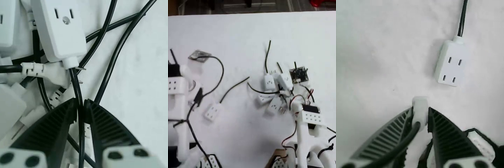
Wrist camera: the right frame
pixel (472, 97) depth:
217mm.
foreground pick, the small outlet block seen at (451, 66) vs pixel (480, 91):
The small outlet block seen at (451, 66).
est. distance the small outlet block seen at (451, 66) to pixel (480, 91):
63mm.
pixel (450, 114) to pixel (497, 31) straight line:
125mm.
3D distance between pixel (461, 109) and pixel (405, 62):
104mm.
Distance (pixel (414, 63), pixel (472, 97)):
92mm.
pixel (497, 31) distance from lens:
181mm.
